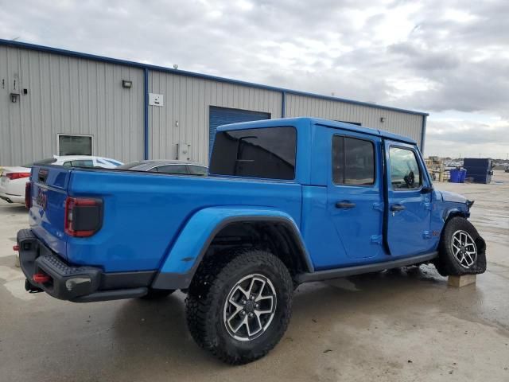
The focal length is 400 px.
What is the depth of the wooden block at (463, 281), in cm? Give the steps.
Edges: (447, 282), (476, 279)
True size ≈ 37.4 cm
Apparent size = √((476 - 447)² + (282 - 279)²) = 29 px
Distance = focal length × true size / apparent size = 400 × 37.4 / 29 = 515.9 cm
